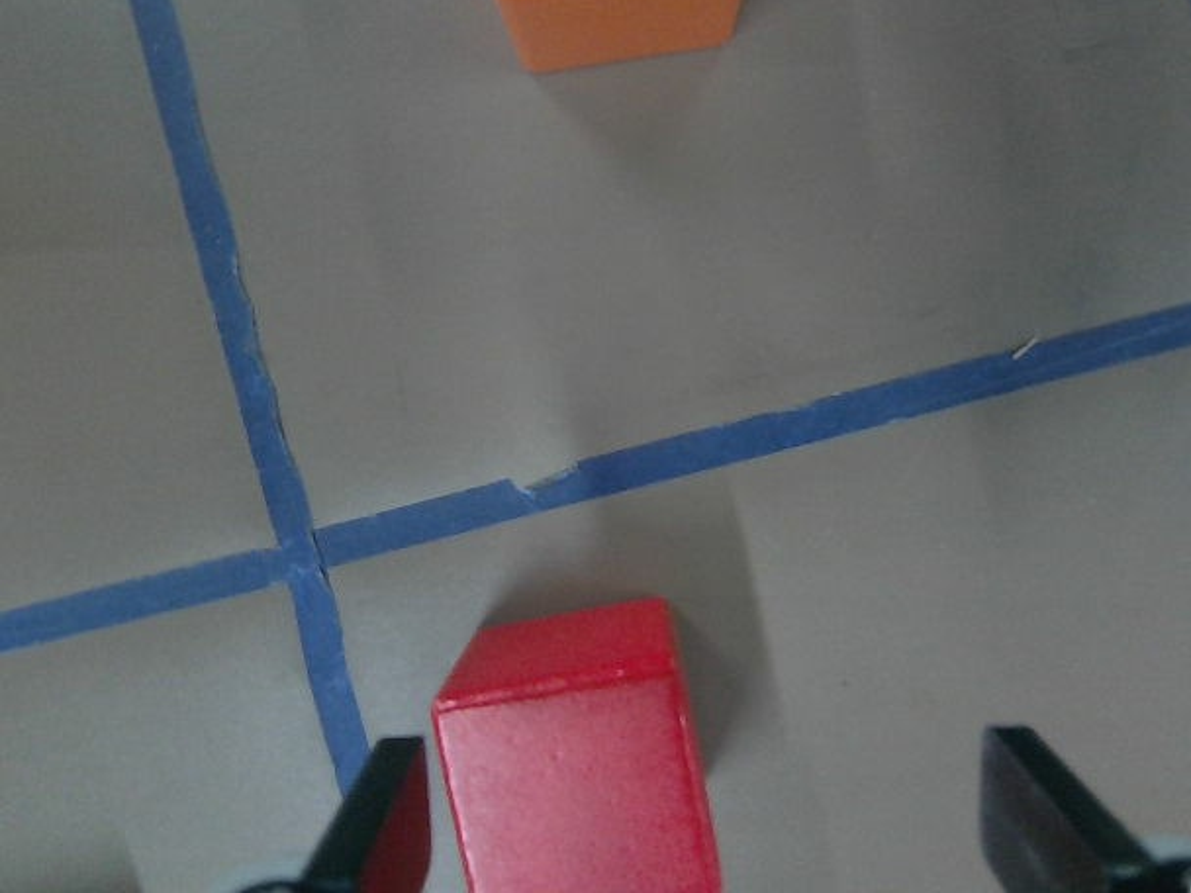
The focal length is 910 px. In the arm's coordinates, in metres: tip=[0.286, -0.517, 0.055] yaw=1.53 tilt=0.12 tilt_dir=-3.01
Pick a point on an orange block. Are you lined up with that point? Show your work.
Orange block: at (616, 2)
Where the gripper would land: (694, 727)
Offset right in the image ~ -0.013 m
Offset up in the image ~ 0.141 m
Image right, in the arm's axes = (cos(yaw), sin(yaw)) = (cos(1.53), sin(1.53)) = (0.041, 0.999)
Image up, in the arm's axes = (-sin(yaw), cos(yaw)) = (-0.999, 0.041)
Move = offset right * image right + offset up * image up = -0.013 * (0.041, 0.999) + 0.141 * (-0.999, 0.041) = (-0.141, -0.007) m
New position = tip + move = (0.286, -0.517) + (-0.141, -0.007) = (0.145, -0.524) m
Distance to move = sqrt((-0.141)**2 + (-0.007)**2) = 0.141 m
Lined up (within 0.02 m)? 0.141 >= 0.02, so no
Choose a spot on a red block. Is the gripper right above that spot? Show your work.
Red block: at (567, 749)
Where the gripper would land: (694, 727)
Offset right in the image ~ -0.024 m
Offset up in the image ~ -0.004 m
Image right, in the arm's axes = (cos(yaw), sin(yaw)) = (cos(1.53), sin(1.53)) = (0.041, 0.999)
Image up, in the arm's axes = (-sin(yaw), cos(yaw)) = (-0.999, 0.041)
Move = offset right * image right + offset up * image up = -0.024 * (0.041, 0.999) + (-0.004) * (-0.999, 0.041) = (0.003, -0.024) m
New position = tip + move = (0.286, -0.517) + (0.003, -0.024) = (0.289, -0.541) m
Distance to move = sqrt(0.003**2 + (-0.024)**2) = 0.024 m
Lined up (within 0.02 m)? 0.024 >= 0.02, so no
